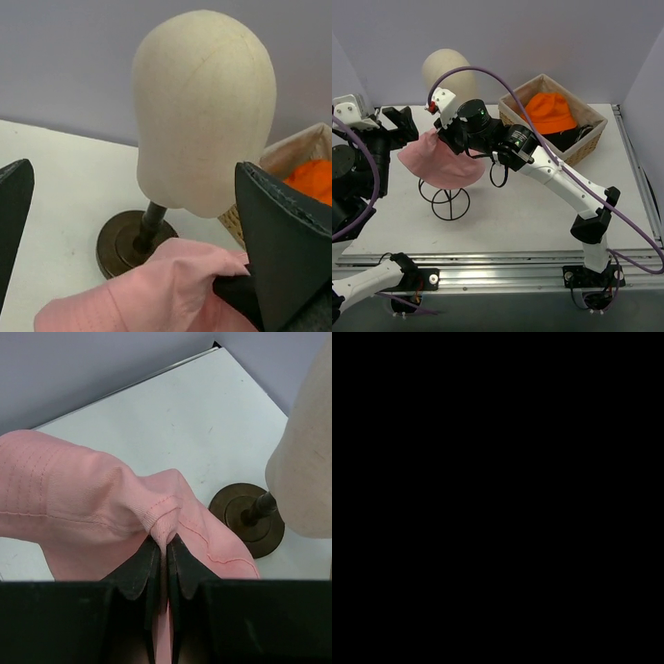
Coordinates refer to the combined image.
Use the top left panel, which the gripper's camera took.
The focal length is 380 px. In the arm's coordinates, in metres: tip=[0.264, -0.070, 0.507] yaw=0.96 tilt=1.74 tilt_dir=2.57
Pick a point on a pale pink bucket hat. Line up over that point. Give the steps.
Pale pink bucket hat: pixel (150, 302)
Spot straight below the gripper: (91, 304)
Gap right in the picture ≈ 0.035 m
Gap up in the picture ≈ 0.002 m
Picture right, in the arm's axes = (cos(yaw), sin(yaw)) = (cos(0.96), sin(0.96)) = (0.574, 0.819)
Picture up, in the arm's axes = (-sin(yaw), cos(yaw)) = (-0.819, 0.574)
Move = gap right × picture right + gap up × picture up = 0.035 × (0.574, 0.819) + 0.002 × (-0.819, 0.574) = (0.018, 0.030) m
Goal = tip + move = (0.264, -0.070) + (0.018, 0.030) = (0.282, -0.040) m
Length of the move = √(0.018² + 0.030²) = 0.035 m
Lined up to begin with (within 0.02 m)? 0.035 ≥ 0.02, so no
